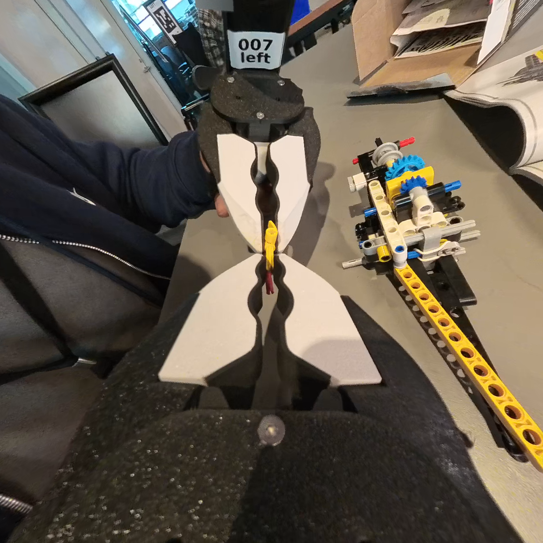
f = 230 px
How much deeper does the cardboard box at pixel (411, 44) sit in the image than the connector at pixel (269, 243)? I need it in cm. 19 centimeters.
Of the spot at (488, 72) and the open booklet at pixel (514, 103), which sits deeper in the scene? The spot at (488, 72).
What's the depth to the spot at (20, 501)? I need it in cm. 15 centimeters.
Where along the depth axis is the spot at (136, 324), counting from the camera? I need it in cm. 28 centimeters.
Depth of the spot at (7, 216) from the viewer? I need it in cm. 19 centimeters.
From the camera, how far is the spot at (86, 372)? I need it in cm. 21 centimeters.
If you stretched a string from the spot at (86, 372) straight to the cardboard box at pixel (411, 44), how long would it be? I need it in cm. 59 centimeters.
